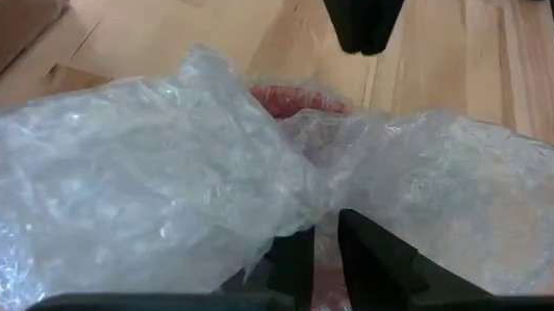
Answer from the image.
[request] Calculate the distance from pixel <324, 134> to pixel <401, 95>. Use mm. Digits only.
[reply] 193
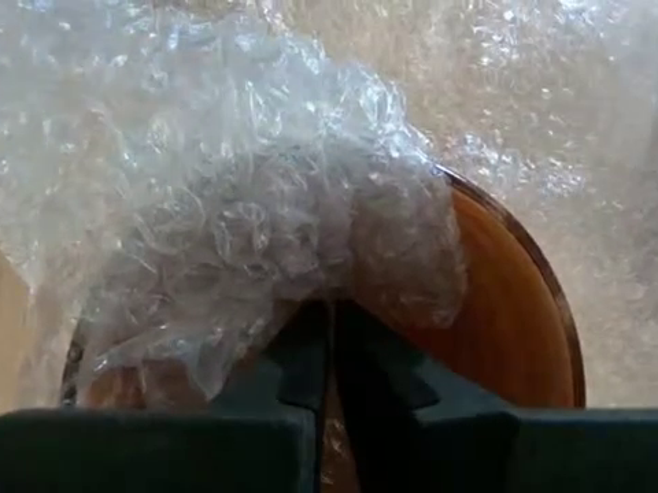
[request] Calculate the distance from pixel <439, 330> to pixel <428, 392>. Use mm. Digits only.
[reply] 53
